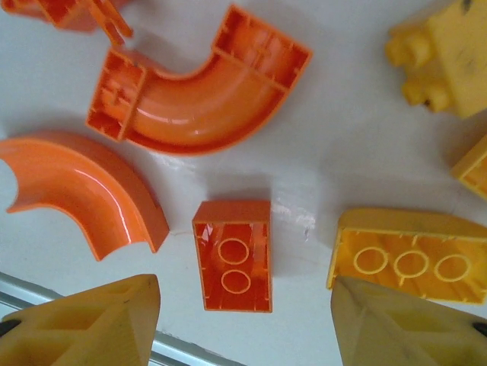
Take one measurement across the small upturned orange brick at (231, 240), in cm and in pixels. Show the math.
Actual size ≈ 5.1 cm
Opposite edges: (231, 201), (233, 310)
Apparent size = sqrt((233 - 231)^2 + (310 - 201)^2) = 109 px
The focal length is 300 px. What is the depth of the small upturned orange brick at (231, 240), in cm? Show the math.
Distance from the camera = focal length * actual size / apparent size = 300 * 5.1 / 109 = 14.0 cm
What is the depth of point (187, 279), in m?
0.16
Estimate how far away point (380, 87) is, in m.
0.12
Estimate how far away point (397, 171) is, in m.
0.13
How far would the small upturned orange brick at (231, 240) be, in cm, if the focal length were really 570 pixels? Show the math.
Distance from the camera = focal length * actual size / apparent size = 570 * 5.1 / 109 = 26.7 cm
